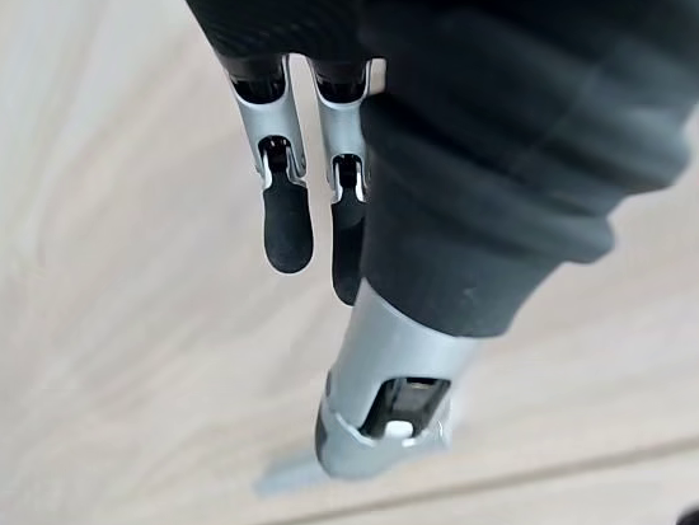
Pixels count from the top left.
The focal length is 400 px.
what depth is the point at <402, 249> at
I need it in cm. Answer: 5.4 cm
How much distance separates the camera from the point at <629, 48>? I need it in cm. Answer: 3.6 cm
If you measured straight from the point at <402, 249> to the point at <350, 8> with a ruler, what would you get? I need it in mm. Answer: 37 mm
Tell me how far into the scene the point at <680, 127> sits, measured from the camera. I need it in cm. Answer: 4.2 cm
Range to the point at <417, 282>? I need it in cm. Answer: 5.5 cm
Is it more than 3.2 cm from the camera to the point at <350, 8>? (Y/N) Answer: Y
